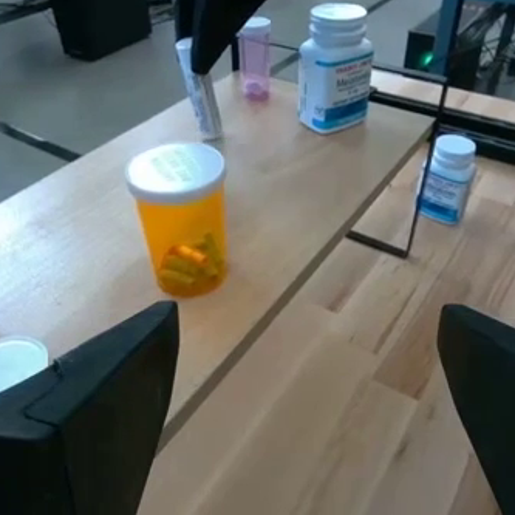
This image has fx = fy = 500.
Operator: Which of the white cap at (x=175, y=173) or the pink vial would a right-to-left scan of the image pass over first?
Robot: The pink vial
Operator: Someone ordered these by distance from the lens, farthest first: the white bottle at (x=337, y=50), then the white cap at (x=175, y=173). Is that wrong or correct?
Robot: Correct
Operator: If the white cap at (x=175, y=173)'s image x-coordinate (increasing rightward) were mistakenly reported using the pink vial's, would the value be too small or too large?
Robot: Too large
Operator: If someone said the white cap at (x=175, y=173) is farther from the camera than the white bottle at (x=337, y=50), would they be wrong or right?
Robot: Wrong
